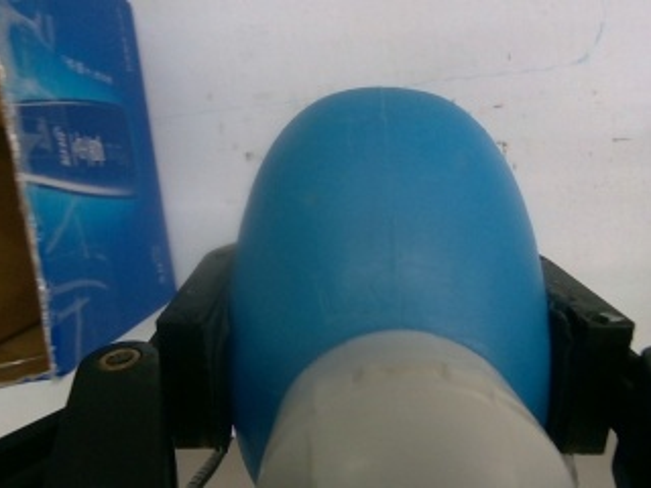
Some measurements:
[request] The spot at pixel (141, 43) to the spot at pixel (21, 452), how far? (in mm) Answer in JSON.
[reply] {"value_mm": 371}
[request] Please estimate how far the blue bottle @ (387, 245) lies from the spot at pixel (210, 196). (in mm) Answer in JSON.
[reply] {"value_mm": 331}
